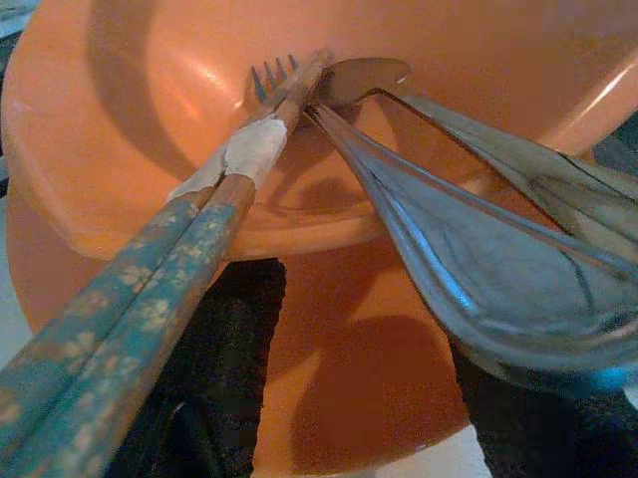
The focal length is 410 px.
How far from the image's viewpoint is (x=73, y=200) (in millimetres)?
93

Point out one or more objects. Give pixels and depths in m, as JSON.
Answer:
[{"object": "fork", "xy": [276, 77], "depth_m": 0.165}]

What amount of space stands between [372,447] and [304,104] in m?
0.099

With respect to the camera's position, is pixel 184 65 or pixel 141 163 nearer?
pixel 141 163

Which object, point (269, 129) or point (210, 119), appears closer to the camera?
point (269, 129)

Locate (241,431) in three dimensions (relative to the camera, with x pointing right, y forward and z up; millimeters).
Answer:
(-14, 67, -32)

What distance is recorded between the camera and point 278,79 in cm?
16.5

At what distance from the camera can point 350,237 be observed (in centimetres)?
6.8

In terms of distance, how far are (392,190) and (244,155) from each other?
0.102ft

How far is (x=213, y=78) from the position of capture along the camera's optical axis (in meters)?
0.167

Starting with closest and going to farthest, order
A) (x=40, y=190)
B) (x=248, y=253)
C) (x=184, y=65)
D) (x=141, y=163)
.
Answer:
1. (x=248, y=253)
2. (x=40, y=190)
3. (x=141, y=163)
4. (x=184, y=65)

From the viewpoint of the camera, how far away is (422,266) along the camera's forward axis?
58mm

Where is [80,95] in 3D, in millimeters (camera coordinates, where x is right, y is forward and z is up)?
(-77, 124, 45)

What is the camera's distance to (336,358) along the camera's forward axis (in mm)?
110

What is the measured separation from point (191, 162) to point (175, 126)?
1.6cm

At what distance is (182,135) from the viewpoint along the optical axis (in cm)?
15.1

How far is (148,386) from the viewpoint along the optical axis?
2.10 inches

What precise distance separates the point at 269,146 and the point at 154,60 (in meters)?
0.098
